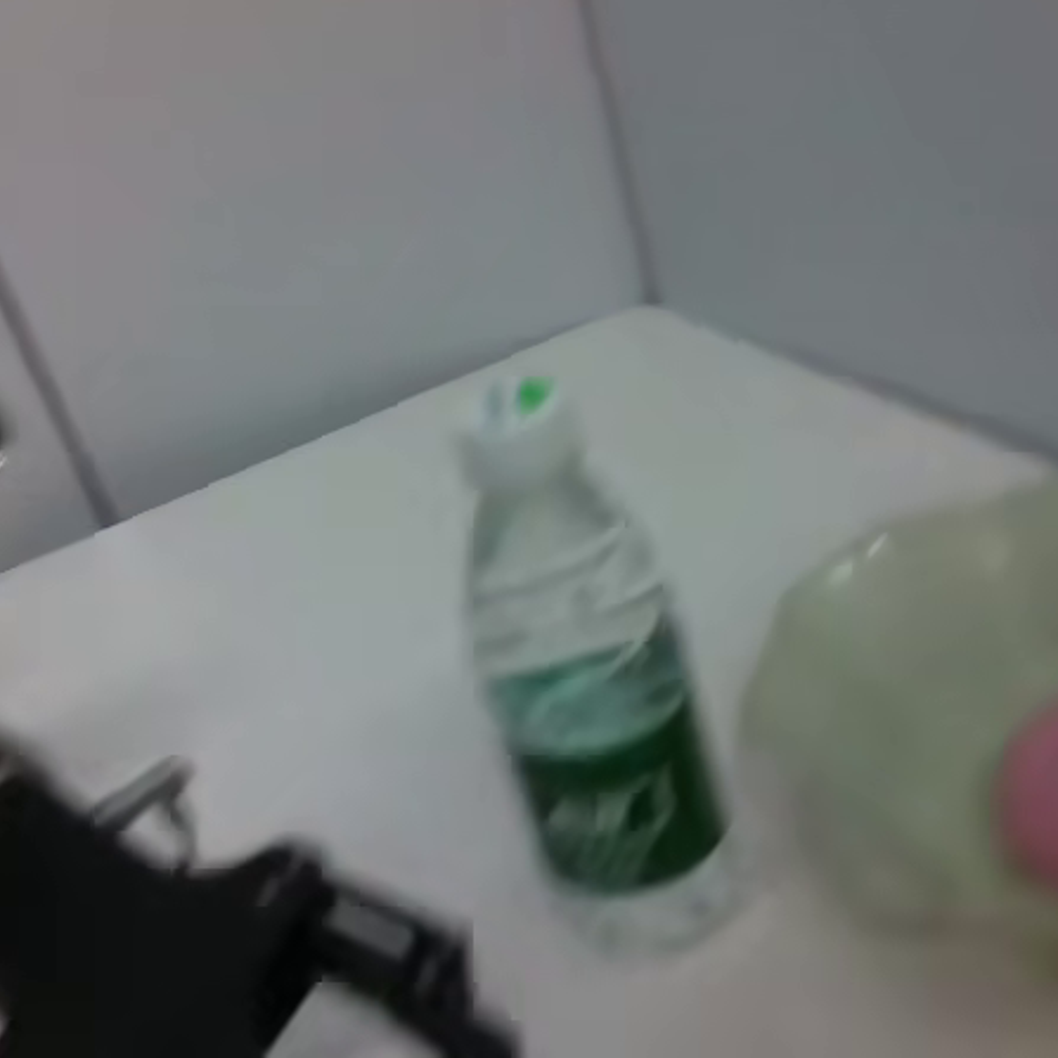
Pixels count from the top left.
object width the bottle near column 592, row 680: 5.7 centimeters
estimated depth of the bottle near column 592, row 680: 38.1 centimeters
